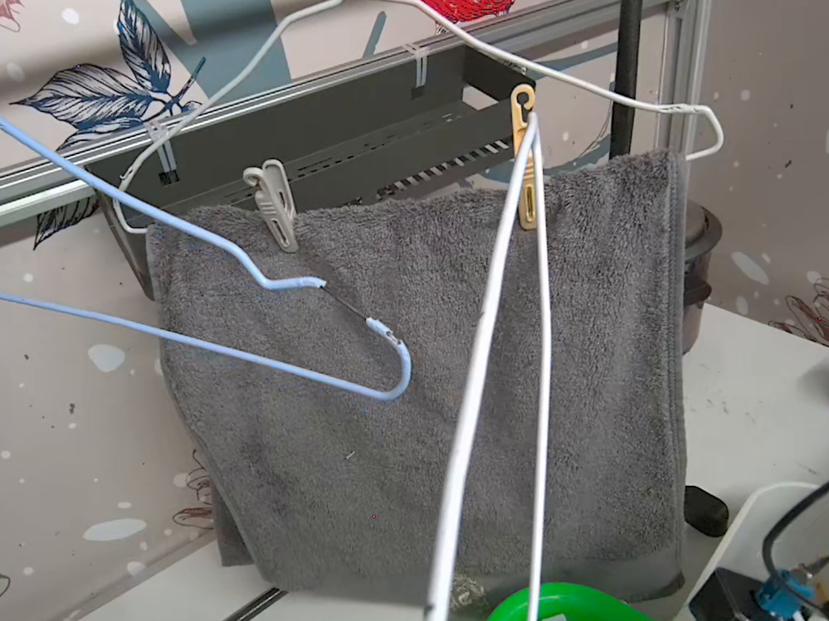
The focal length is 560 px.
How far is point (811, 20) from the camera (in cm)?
66.2
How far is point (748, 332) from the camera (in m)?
0.811
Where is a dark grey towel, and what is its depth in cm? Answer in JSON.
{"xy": [325, 464], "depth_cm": 47.8}
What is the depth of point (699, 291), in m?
0.667
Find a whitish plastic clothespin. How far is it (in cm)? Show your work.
Location: (270, 181)
Edges: (261, 167), (295, 239)
Size in the image = √((295 − 261)² + (239 − 167)²) = 80 px
Actual size ≈ 4.9 cm
Distance = focal length × actual size ÷ size in the image = 560 × 4.9 ÷ 80 = 34.3 cm
